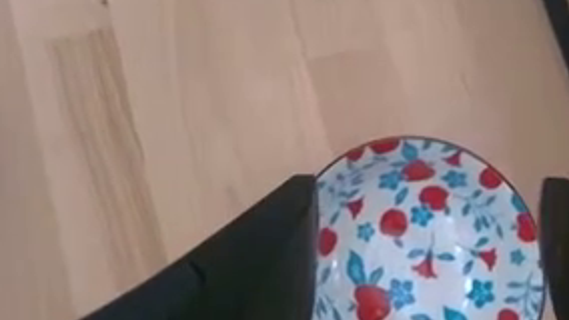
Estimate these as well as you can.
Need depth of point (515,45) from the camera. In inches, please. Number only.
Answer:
14.2
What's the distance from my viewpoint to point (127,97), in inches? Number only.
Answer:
13.7
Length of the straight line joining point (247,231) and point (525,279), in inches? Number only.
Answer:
9.6
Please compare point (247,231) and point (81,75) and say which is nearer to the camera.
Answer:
point (247,231)
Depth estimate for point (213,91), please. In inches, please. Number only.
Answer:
13.8
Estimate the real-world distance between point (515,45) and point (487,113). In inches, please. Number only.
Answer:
1.8
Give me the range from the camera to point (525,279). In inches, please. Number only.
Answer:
11.5
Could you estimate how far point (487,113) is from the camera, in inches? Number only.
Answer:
13.9
